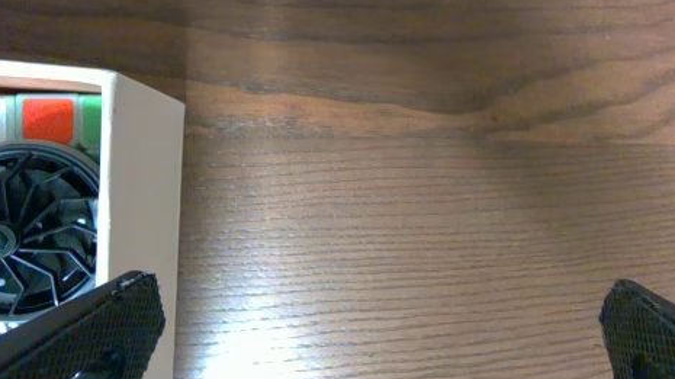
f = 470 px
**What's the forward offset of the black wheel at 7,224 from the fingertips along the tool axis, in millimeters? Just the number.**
35

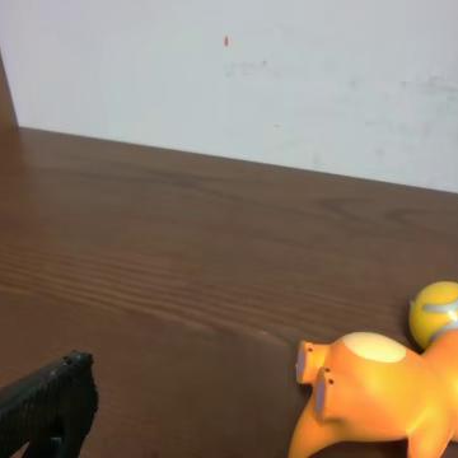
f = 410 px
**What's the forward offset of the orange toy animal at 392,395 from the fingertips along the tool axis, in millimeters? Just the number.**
88

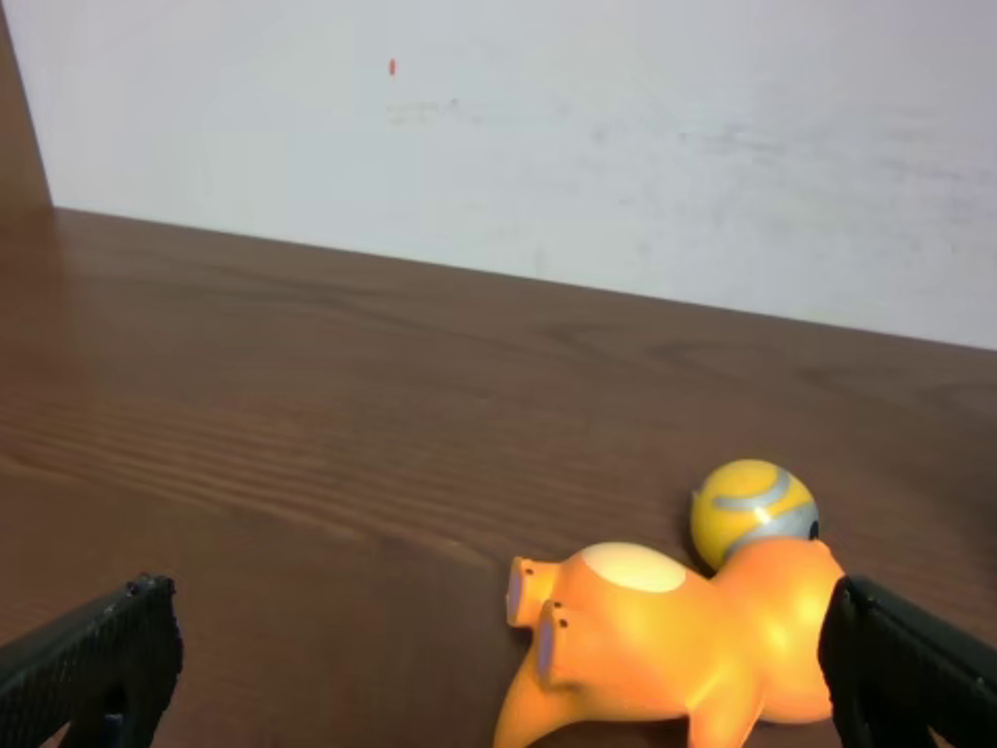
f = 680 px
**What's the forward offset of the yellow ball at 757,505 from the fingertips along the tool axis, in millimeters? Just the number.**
173

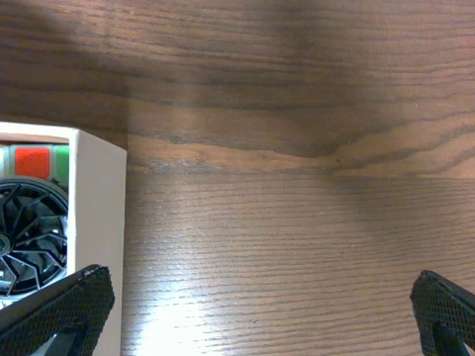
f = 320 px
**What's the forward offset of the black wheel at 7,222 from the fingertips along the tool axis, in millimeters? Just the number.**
39

